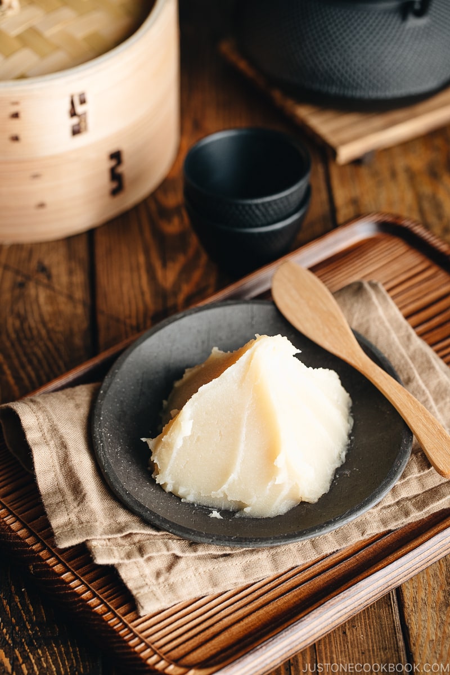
The range from the camera to the dark round plate @ (x=189, y=349) is 616 millimeters.
The range from the camera to point (x=390, y=242) is 704 millimeters.
The range from the camera to the stacked teacup @ (x=247, y=196) is 723 millimeters.
The range from the camera to point (x=242, y=148) is 709 millimeters.
